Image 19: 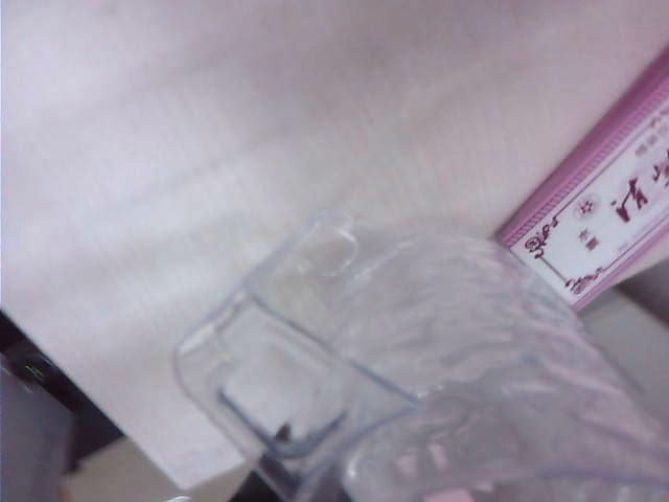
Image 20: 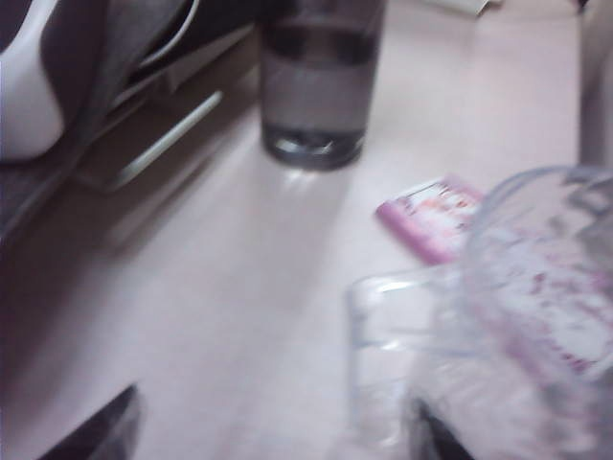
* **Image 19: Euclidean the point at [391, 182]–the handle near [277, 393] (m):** 0.091
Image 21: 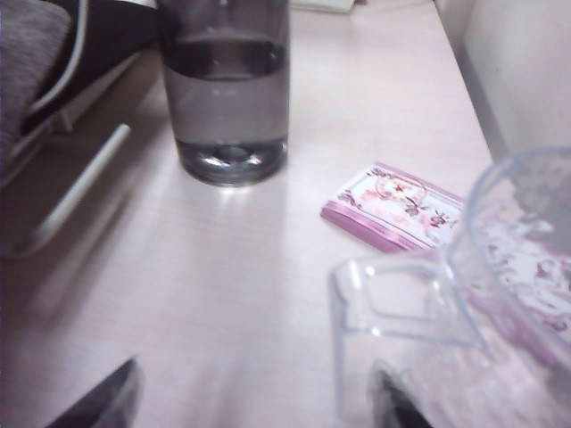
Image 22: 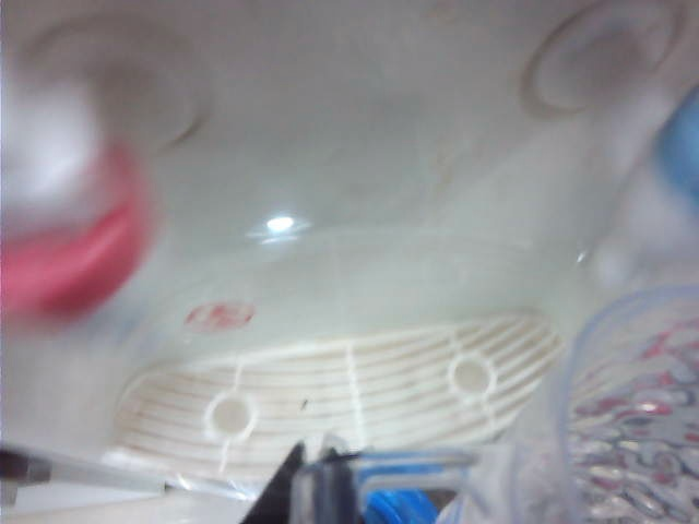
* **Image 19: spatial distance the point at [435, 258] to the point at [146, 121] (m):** 0.109
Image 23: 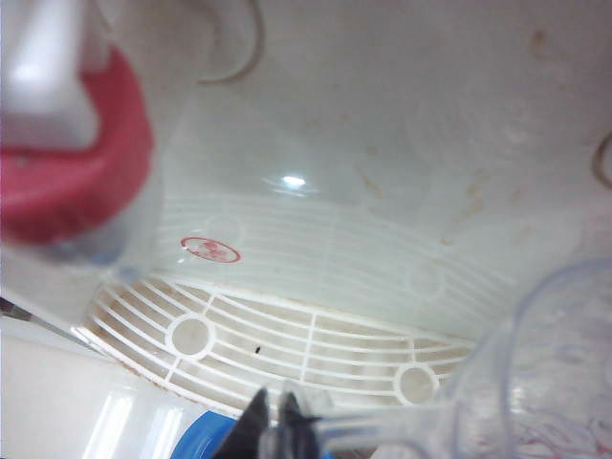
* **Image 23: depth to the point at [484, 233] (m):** 0.130
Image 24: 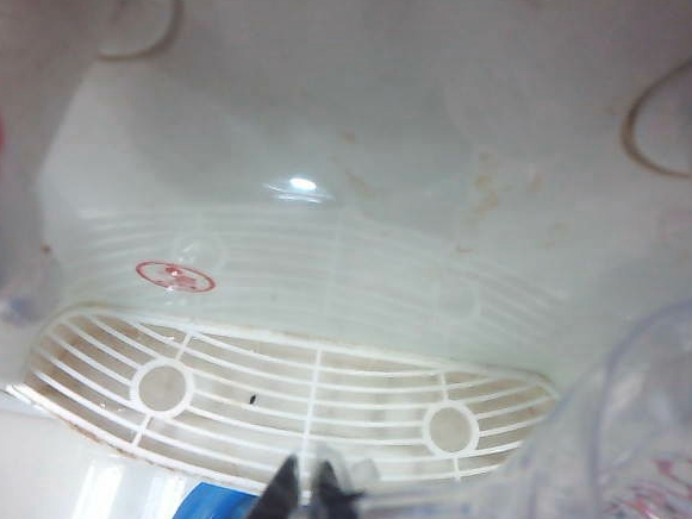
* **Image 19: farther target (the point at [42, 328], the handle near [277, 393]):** handle near [277, 393]
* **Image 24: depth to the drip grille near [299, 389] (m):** 0.226
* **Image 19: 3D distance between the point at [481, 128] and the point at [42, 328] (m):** 0.158
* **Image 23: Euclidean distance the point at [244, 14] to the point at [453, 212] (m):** 0.076
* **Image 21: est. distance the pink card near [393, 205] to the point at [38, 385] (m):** 0.181
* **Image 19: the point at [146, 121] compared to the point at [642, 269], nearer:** point at [146, 121]
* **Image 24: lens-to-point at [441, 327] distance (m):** 0.200
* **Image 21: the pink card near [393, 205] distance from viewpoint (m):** 0.223
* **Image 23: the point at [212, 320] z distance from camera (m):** 0.226
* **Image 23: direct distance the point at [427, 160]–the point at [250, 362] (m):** 0.157
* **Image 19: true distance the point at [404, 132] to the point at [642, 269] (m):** 0.132
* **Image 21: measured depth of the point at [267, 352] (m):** 0.167
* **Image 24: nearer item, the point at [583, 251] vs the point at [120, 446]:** point at [583, 251]
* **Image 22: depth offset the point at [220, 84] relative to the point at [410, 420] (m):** -0.142
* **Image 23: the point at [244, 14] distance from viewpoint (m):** 0.076
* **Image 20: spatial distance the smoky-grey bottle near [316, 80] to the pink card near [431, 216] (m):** 0.097
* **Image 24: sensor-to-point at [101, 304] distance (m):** 0.222
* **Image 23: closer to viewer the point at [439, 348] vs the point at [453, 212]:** point at [453, 212]
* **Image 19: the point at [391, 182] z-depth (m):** 0.160
